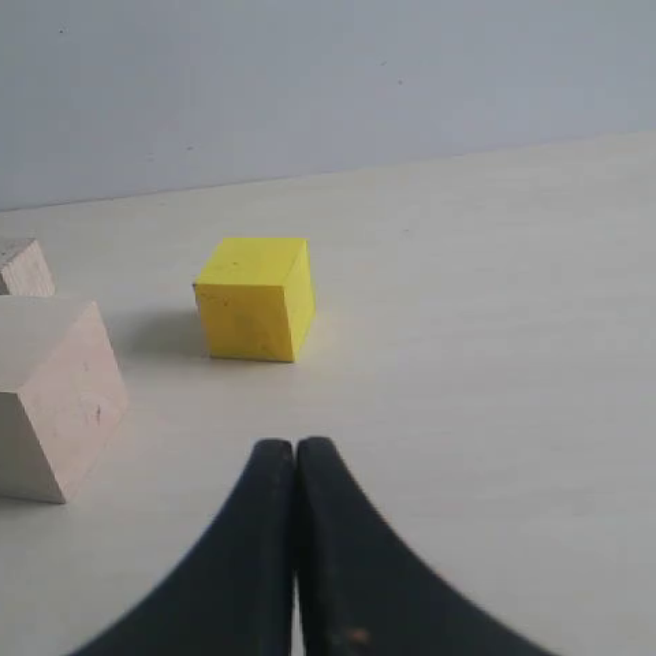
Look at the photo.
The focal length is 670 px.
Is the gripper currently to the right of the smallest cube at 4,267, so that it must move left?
yes
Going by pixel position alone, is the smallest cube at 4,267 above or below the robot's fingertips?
above
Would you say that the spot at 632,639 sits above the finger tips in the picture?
no
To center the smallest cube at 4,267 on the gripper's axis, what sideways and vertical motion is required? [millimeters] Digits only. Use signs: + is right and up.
(-202, -76)
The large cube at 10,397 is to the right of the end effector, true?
no
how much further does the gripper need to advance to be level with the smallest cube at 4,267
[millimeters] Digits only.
372
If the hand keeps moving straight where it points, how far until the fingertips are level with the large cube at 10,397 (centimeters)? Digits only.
18.4
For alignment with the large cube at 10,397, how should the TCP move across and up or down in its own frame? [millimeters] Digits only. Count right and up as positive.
(-130, -81)
